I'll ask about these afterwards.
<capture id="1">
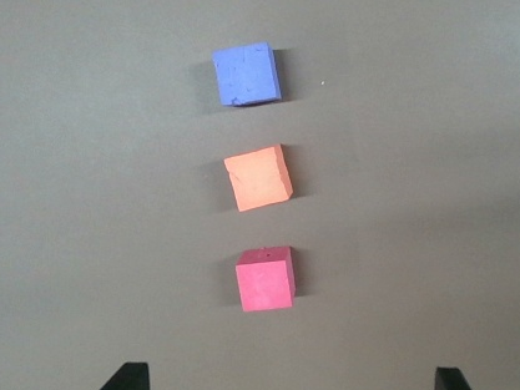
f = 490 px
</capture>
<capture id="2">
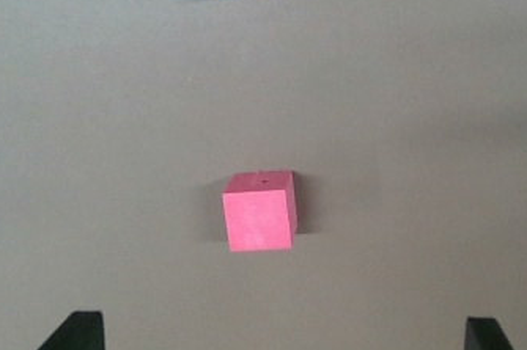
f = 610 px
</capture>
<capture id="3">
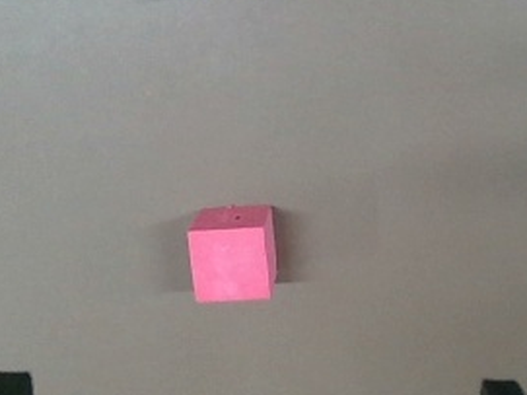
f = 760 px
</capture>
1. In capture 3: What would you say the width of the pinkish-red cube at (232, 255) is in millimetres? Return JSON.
{"estimate_mm": 66}
